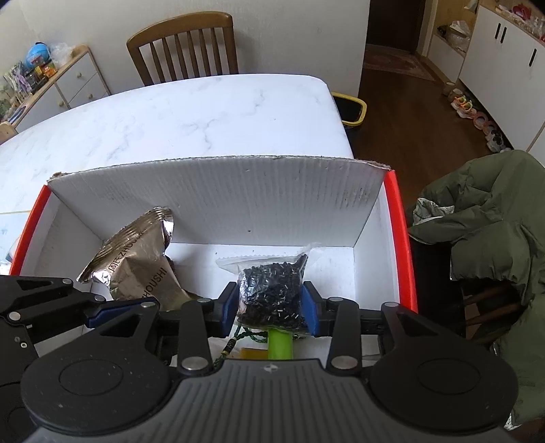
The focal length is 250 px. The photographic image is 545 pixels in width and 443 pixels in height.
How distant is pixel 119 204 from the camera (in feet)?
0.612

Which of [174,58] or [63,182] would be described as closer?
[63,182]

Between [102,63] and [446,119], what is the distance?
7.217ft

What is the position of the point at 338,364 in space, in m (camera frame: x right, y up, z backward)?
(0.017, -0.034, -0.056)

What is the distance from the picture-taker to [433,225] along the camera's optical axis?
1.603 ft

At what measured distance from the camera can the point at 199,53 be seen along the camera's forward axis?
843 millimetres

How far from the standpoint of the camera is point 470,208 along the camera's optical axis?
0.389 metres

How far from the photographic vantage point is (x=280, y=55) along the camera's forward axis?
93.2 centimetres

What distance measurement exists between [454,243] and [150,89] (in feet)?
2.324

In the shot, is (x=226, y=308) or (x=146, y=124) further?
(x=146, y=124)

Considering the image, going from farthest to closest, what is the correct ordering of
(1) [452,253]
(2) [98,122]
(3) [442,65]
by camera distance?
(3) [442,65], (1) [452,253], (2) [98,122]

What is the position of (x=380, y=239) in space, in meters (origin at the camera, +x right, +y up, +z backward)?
(0.068, -0.007, -0.147)

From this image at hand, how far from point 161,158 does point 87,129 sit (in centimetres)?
24.4

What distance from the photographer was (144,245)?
0.571 feet

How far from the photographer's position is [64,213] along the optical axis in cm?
18.4

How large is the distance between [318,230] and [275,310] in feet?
0.297

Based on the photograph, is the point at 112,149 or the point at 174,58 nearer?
the point at 112,149

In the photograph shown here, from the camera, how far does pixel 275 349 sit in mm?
139

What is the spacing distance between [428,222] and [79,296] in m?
0.621

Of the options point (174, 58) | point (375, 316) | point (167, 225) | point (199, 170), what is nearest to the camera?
point (375, 316)

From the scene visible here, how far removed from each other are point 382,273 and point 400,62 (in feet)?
8.620

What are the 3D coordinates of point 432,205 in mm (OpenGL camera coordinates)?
(390, 53, -521)

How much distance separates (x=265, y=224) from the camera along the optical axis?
0.202 meters
